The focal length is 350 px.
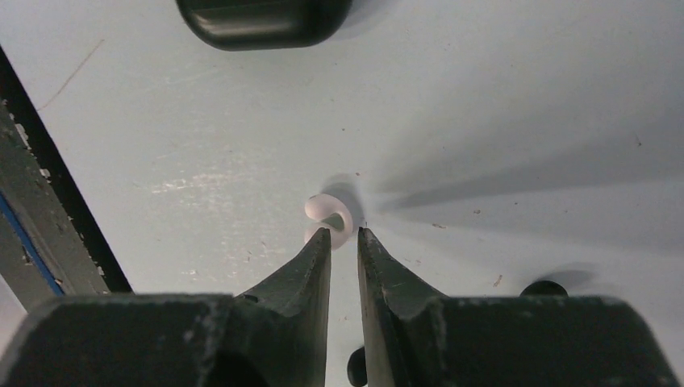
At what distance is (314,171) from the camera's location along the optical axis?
0.160 meters

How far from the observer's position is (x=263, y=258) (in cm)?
19.5

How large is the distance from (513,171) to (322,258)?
0.082 meters

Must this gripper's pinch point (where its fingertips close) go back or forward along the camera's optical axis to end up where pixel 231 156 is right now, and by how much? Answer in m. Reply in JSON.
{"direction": "forward", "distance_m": 0.022}

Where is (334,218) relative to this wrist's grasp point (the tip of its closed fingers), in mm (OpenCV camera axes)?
(-4, -6, 14)

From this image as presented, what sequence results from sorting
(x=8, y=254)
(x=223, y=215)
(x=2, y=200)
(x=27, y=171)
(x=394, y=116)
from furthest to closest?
(x=8, y=254)
(x=2, y=200)
(x=27, y=171)
(x=223, y=215)
(x=394, y=116)

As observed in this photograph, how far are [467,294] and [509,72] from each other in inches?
3.94

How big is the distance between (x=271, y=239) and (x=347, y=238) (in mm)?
46

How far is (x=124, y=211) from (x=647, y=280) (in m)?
0.269

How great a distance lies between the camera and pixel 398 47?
0.128 m

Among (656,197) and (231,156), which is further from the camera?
(231,156)

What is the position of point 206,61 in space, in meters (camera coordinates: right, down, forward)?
(-0.061, -0.059, 0.153)

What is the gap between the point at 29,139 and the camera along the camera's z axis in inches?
8.32

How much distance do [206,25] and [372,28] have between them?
0.060 meters

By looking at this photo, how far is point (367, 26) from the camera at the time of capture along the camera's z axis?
0.418 feet

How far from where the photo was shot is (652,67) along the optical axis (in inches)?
4.24

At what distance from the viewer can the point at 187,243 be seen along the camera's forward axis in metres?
0.209

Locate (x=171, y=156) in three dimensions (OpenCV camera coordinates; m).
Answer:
(-0.092, -0.020, 0.184)

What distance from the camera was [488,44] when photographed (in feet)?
0.389

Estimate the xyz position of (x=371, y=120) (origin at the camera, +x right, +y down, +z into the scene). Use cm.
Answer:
(1.1, -3.1, 14.2)

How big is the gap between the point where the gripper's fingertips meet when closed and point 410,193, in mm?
34

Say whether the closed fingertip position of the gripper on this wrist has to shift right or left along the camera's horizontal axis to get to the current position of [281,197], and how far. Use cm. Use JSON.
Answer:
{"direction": "left", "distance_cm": 3.1}

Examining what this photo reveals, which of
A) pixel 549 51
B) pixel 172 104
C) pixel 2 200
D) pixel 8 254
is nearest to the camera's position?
pixel 549 51

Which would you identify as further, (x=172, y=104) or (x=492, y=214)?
(x=172, y=104)

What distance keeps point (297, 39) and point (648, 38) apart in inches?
4.36

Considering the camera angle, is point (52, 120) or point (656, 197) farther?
point (52, 120)

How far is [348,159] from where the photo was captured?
0.153 metres
